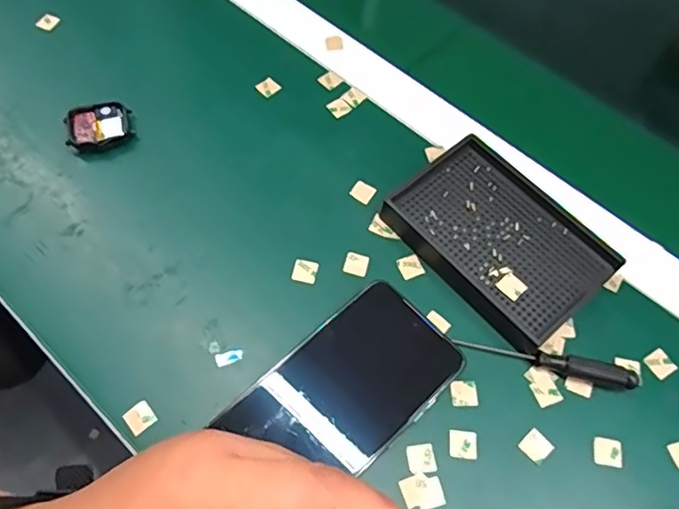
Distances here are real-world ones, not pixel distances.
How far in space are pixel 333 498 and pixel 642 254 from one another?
0.31 m

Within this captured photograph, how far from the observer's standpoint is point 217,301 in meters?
0.37

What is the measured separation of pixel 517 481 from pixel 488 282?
0.395 ft

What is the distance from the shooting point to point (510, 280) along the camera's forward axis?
1.221ft

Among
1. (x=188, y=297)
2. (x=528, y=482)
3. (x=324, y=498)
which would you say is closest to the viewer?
(x=324, y=498)

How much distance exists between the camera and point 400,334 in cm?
35.2

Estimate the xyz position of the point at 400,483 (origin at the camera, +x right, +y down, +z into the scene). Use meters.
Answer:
(0.035, 0.130, 0.323)

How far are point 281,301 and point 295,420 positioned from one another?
0.269 ft

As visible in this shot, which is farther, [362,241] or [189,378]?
[362,241]

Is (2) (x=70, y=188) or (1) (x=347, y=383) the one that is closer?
(1) (x=347, y=383)

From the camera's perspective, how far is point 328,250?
0.39 metres

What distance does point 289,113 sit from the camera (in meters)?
0.45

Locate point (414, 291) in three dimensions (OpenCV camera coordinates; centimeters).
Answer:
(5.0, 2.5, 38.0)

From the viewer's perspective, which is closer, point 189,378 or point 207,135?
point 189,378

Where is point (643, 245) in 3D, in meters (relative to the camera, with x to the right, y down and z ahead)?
(0.217, -0.007, 0.412)

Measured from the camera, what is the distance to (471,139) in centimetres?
41.5

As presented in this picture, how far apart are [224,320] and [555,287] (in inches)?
8.48

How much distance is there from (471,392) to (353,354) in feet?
0.25

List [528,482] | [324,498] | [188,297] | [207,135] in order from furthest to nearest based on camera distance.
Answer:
[207,135] > [188,297] > [528,482] > [324,498]

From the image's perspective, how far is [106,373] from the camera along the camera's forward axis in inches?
13.49

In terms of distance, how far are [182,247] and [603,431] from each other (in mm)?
290

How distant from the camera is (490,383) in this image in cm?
35.4

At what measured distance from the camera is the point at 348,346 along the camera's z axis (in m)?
0.35
